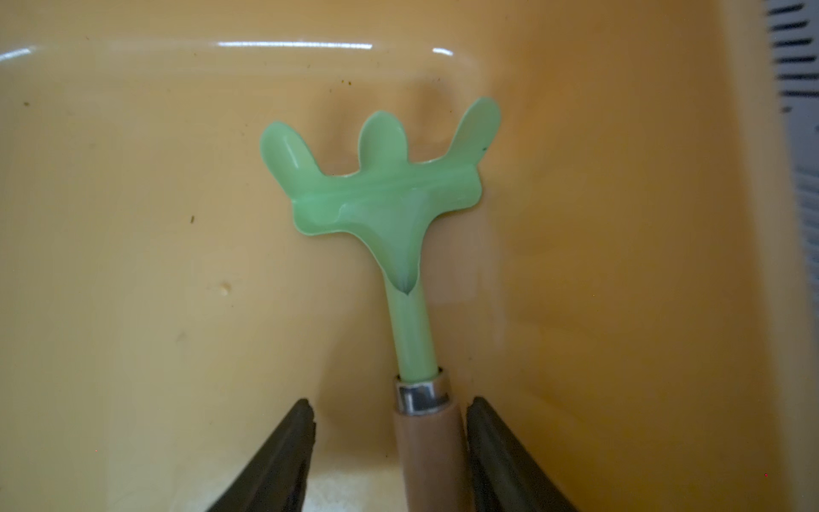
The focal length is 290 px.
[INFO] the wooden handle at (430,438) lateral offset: right 0.010 m
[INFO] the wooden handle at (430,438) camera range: 0.085 m
